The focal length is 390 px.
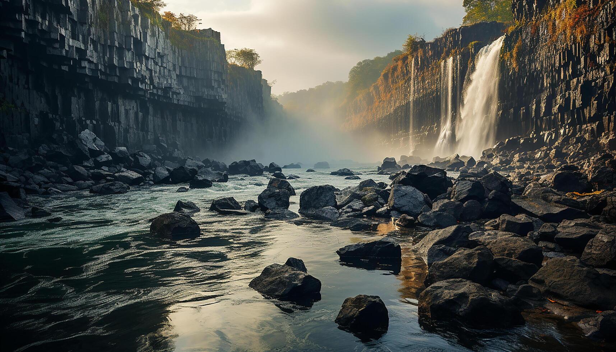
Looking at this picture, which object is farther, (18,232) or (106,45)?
(106,45)

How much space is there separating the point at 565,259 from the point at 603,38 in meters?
27.1

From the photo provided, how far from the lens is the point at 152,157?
125 feet

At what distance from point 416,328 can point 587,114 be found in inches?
1131

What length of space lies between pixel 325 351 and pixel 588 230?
563 cm

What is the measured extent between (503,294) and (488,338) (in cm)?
134

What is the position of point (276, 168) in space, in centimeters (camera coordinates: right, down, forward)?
(-349, -80, 4262)

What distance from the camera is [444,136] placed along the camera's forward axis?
2030 inches

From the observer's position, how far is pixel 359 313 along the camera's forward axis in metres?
4.29

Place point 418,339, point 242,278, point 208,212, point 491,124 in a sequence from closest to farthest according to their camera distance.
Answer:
point 418,339 → point 242,278 → point 208,212 → point 491,124

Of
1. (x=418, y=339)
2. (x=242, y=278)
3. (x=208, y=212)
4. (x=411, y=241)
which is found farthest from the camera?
(x=208, y=212)

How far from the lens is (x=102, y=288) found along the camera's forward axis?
574 centimetres

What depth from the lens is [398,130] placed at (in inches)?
2813

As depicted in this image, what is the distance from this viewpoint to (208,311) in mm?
4828

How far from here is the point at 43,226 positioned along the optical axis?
1066 centimetres

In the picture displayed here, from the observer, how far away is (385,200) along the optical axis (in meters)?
14.2

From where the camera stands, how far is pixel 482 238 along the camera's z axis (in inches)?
277

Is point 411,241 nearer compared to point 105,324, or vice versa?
point 105,324

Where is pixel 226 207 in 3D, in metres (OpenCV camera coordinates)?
(-2.91, 1.13, 13.90)

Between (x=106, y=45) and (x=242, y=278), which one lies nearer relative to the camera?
(x=242, y=278)

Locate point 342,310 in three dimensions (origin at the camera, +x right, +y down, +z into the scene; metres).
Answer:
(0.40, 1.57, 4.54)

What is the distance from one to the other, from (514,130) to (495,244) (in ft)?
112

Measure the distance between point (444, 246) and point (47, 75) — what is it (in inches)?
1243
